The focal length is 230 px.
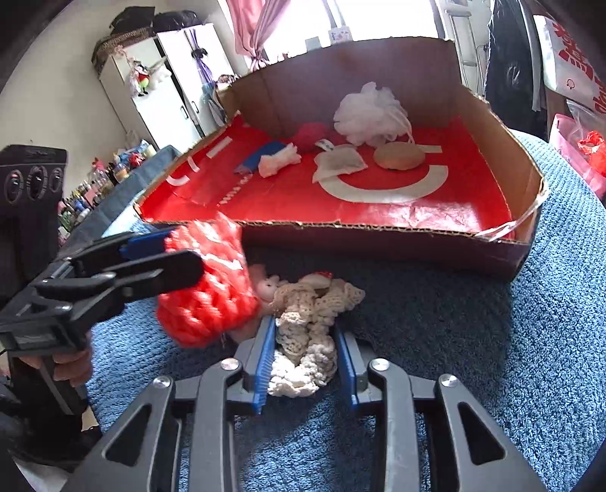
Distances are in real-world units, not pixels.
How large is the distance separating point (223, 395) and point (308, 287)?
2.95 inches

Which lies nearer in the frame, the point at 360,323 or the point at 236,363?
the point at 236,363

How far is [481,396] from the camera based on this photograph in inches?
2.80

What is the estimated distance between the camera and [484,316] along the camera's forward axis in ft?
0.31

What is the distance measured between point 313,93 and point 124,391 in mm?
418

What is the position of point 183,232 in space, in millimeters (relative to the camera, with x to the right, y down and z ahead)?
(-70, -17, 121)

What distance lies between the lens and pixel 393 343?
0.11m

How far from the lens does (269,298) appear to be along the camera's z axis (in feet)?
0.44

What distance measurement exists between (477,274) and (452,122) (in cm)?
25.1

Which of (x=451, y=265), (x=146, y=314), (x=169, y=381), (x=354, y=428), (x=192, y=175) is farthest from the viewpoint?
(x=192, y=175)

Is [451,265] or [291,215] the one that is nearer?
[451,265]

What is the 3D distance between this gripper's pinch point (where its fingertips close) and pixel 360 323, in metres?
0.03

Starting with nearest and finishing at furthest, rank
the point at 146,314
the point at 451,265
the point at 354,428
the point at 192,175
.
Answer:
1. the point at 354,428
2. the point at 451,265
3. the point at 146,314
4. the point at 192,175

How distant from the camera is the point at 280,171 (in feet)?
0.87

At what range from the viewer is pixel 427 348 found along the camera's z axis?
98mm

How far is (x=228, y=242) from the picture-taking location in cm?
12.2

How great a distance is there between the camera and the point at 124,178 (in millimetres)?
1057

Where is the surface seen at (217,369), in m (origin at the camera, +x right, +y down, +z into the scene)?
(-0.031, 0.038, 0.074)

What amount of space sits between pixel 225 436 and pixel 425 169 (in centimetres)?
24.3

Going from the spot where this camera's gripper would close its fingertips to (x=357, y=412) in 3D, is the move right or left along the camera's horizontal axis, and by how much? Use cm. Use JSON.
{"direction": "right", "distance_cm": 1.7}

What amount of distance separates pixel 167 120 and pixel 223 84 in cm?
52.5

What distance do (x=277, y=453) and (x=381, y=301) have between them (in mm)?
99

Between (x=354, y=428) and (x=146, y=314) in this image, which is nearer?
(x=354, y=428)

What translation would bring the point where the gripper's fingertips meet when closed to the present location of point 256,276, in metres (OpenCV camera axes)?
(-0.032, -0.028, 0.023)

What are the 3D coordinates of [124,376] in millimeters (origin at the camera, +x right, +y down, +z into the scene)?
(-152, 96, 136)

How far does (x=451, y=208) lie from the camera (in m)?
0.15

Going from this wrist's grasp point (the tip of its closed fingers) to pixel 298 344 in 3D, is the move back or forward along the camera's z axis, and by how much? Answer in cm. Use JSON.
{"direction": "back", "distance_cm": 2.1}
